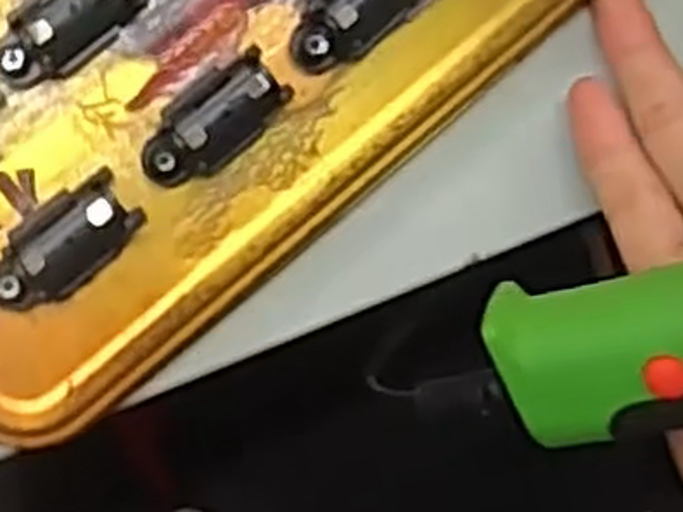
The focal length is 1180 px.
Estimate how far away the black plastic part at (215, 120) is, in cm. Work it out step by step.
Opposite edges: (147, 178), (271, 71)
Physical size: about 3.6 cm
Apparent size = sqrt((271 - 147)^2 + (178 - 71)^2) = 164 px
Distance = focal length * physical size / apparent size = 1180 * 3.6 / 164 = 25.9 cm
